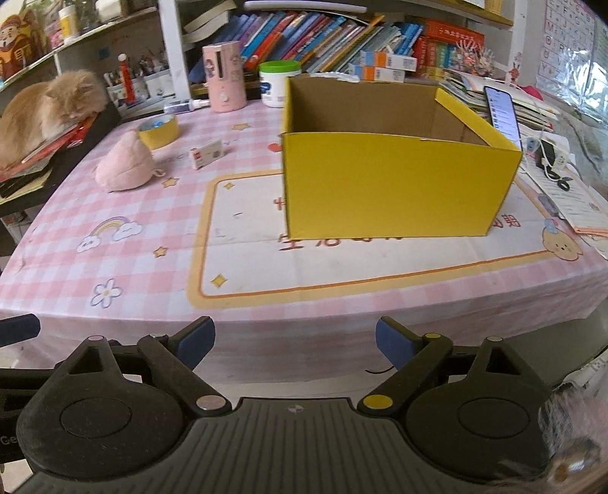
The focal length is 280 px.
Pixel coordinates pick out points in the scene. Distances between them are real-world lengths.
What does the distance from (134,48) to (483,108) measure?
1.063 metres

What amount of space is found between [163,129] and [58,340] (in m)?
0.396

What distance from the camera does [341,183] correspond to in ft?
0.782

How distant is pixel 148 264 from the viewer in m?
0.275

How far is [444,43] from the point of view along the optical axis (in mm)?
585

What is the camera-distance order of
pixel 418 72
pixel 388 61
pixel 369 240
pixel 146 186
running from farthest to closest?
1. pixel 418 72
2. pixel 388 61
3. pixel 146 186
4. pixel 369 240

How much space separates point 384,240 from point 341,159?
4.26 inches

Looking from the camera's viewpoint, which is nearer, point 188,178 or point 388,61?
point 188,178

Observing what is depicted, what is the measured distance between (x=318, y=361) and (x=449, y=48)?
916 millimetres

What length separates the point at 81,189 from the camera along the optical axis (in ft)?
1.316

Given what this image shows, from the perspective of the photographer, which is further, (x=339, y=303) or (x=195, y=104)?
(x=195, y=104)

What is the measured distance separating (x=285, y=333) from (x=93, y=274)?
22.7 centimetres

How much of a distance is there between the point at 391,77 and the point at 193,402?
80.1cm

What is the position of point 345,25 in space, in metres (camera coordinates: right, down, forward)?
(0.137, -0.593, 0.557)

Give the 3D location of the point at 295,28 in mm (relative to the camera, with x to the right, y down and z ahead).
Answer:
(8, -574, 561)

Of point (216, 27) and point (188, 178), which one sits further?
point (216, 27)

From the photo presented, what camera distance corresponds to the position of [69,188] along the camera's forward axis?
41.0 cm

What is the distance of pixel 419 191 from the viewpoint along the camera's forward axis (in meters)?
0.242

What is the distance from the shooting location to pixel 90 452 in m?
0.033

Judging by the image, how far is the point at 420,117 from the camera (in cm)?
37.9

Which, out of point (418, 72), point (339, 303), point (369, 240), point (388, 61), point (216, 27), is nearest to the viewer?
point (339, 303)

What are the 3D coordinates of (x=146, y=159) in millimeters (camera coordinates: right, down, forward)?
(-209, -134, 352)

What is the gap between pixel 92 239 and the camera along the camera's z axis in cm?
30.7
